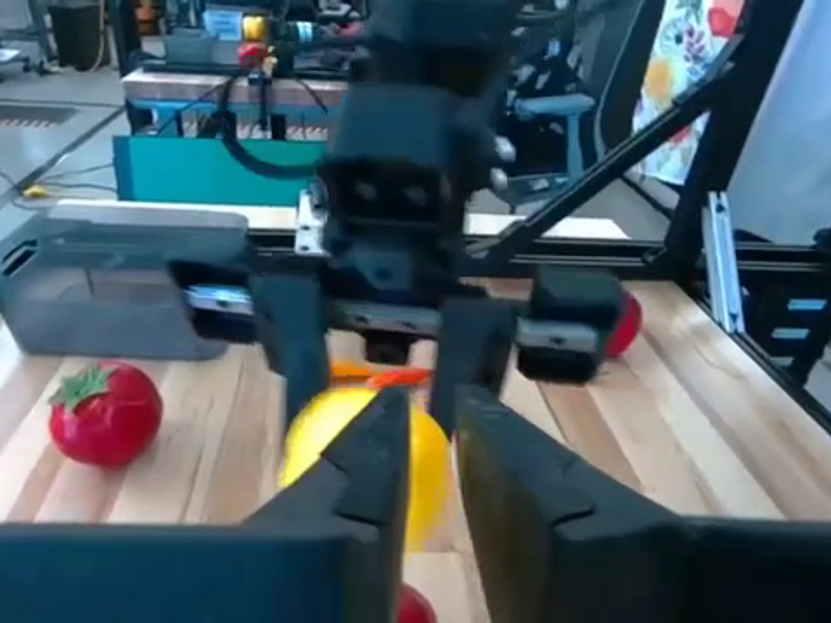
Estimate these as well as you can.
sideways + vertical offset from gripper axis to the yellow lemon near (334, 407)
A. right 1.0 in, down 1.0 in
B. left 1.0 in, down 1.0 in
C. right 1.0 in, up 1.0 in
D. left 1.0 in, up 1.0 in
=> B
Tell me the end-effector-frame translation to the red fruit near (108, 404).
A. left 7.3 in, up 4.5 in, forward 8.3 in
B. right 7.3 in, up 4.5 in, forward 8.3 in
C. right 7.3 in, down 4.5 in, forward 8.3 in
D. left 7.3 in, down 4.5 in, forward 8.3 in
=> D
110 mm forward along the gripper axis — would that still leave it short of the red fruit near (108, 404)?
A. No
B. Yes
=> B
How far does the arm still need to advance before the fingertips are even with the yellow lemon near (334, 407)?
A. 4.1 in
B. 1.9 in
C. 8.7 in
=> B
